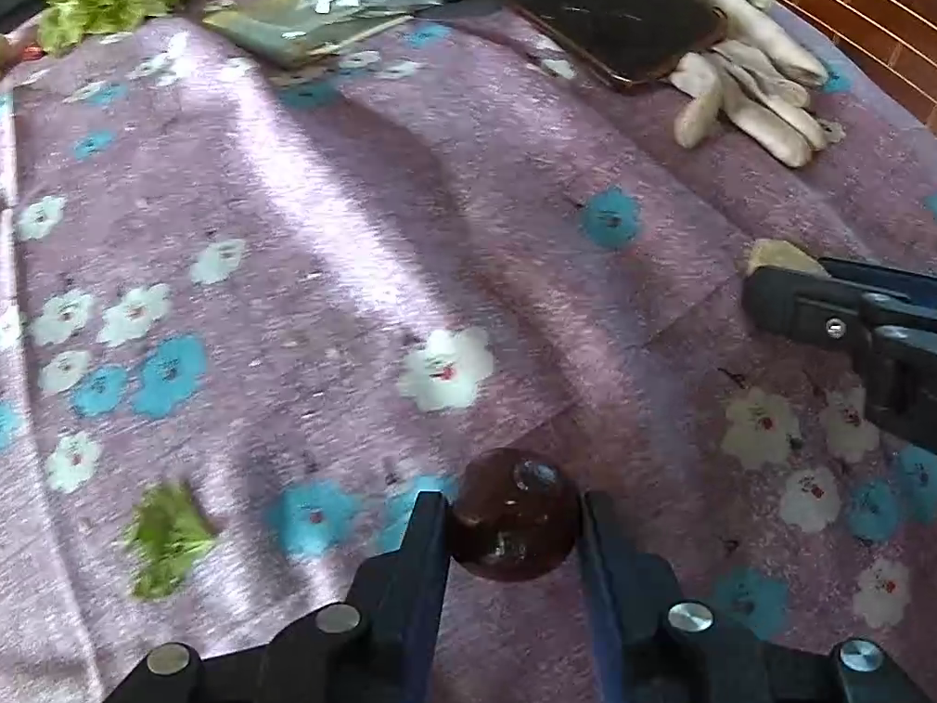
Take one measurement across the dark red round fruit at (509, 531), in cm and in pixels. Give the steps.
Physical size ≈ 2.7 cm
Edge pixels: (493, 580), (537, 455)
Size in pixels = √((537 - 493)² + (580 - 455)²) = 133 px
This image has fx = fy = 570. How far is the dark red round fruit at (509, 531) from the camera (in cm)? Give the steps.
Distance = focal length × physical size / size in pixels = 570 × 2.7 / 133 = 11.6 cm
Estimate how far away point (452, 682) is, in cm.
10.8
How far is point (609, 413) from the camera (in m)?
0.14
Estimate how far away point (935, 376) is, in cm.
7.7
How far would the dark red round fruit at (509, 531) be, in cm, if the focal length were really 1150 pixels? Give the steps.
Distance = focal length × physical size / size in pixels = 1150 × 2.7 / 133 = 23.3 cm
